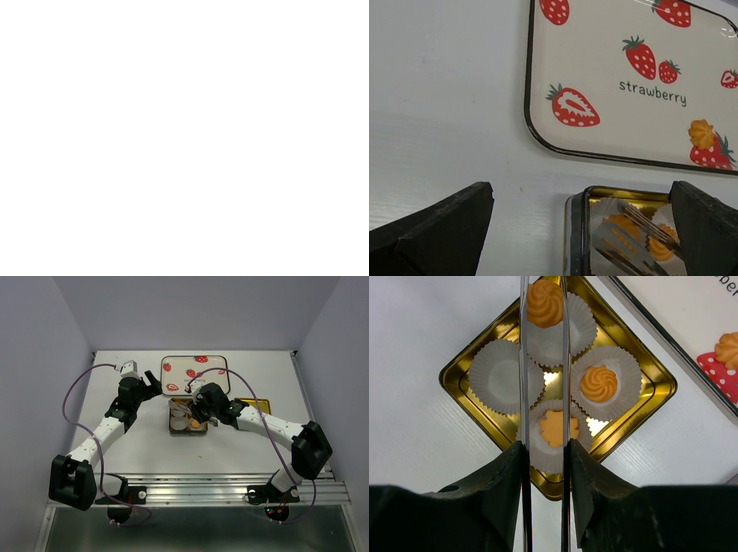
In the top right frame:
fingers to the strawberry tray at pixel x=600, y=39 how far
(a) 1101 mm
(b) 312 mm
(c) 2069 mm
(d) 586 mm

(b)

